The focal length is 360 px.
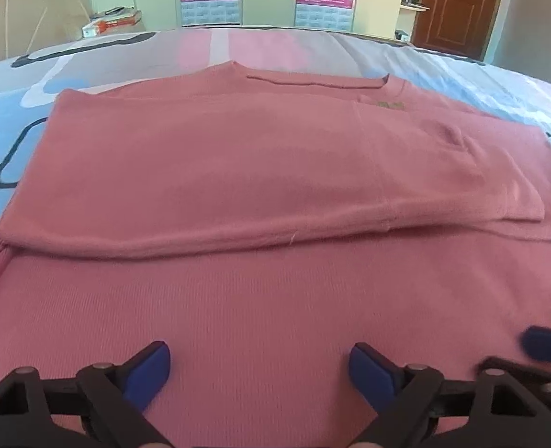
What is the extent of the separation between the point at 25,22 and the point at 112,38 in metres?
1.214

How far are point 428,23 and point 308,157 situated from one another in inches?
124.94

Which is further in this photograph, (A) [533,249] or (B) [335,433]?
(A) [533,249]

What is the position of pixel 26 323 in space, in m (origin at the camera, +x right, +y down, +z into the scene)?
(-0.127, 0.047, 0.144)

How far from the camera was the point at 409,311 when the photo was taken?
16.4 centimetres

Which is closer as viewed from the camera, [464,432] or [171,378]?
[464,432]

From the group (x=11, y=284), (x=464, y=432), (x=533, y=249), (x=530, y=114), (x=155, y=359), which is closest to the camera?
(x=464, y=432)

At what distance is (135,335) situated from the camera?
14.7 cm

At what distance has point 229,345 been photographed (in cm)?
14.7

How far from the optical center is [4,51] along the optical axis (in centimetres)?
98.7

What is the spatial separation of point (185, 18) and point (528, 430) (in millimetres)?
2520

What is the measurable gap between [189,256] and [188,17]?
7.801 feet

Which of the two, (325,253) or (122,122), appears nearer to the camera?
(325,253)

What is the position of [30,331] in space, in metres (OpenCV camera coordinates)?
(-0.123, 0.050, 0.141)

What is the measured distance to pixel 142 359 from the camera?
11.1 cm

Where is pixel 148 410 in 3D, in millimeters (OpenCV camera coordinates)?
(-52, 74, 124)

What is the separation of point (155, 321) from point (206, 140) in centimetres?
14.3

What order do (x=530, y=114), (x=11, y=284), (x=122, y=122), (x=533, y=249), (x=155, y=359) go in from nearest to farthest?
(x=155, y=359) → (x=11, y=284) → (x=533, y=249) → (x=122, y=122) → (x=530, y=114)

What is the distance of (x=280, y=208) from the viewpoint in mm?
203

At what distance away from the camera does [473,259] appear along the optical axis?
192 millimetres

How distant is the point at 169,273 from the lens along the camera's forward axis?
172mm

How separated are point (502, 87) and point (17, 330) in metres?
0.624

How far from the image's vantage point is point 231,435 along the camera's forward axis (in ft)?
0.393
